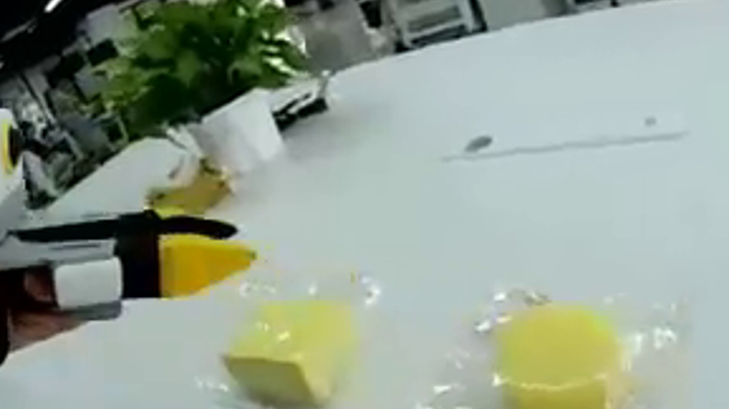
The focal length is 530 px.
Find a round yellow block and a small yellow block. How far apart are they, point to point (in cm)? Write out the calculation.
Round yellow block: at (561, 354), depth ≈ 26.0 cm
Small yellow block: at (291, 354), depth ≈ 37.0 cm
Gap in the image plane ≈ 14.9 cm
Depth gap = 37.0 - 26.0 = 11.0 cm
Distance = sqrt(gap in the image plane^2 + depth gap^2) = sqrt(14.9^2 + 11.0^2) = 18.5 cm
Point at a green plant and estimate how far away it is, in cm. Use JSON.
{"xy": [195, 56], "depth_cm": 75.7}
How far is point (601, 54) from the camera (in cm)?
69.0
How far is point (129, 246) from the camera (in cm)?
25.6
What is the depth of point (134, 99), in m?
0.864
